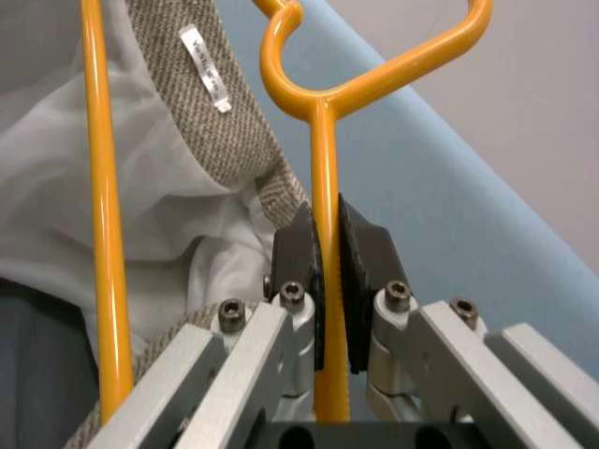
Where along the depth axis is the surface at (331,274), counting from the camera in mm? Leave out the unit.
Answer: 115
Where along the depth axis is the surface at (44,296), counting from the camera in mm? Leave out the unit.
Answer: 280
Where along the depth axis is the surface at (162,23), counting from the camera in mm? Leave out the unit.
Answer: 239
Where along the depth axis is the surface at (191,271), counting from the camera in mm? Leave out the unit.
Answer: 300
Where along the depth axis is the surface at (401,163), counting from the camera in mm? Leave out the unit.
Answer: 559
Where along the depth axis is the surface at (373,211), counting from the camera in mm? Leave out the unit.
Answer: 578
